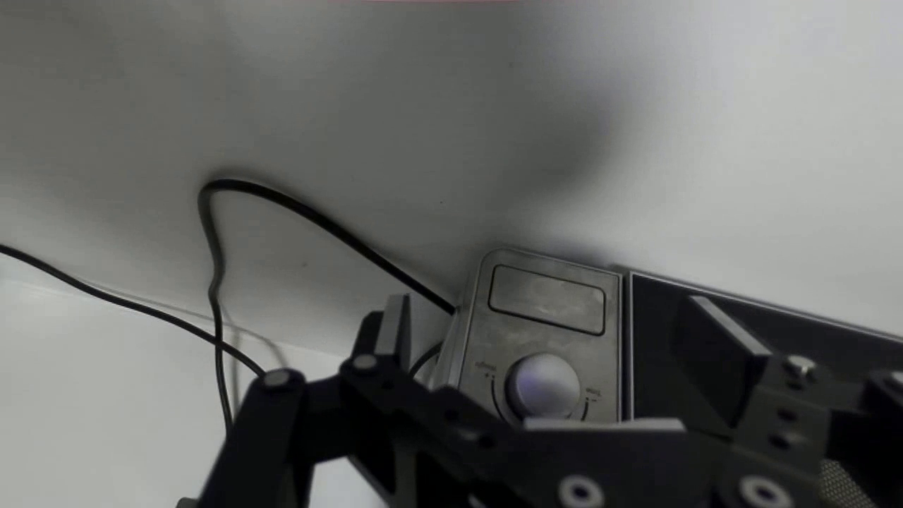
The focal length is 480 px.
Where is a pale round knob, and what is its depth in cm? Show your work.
Position in the image: (544, 382)
Edge pixels: (506, 385), (579, 385)
Size in the image = 579 - 506 = 73 px
Real size ≈ 3.3 cm
Distance = focal length * real size / size in the image = 480 * 3.3 / 73 = 21.7 cm
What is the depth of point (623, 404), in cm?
22.6
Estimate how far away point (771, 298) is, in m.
0.28
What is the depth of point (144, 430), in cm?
46.5
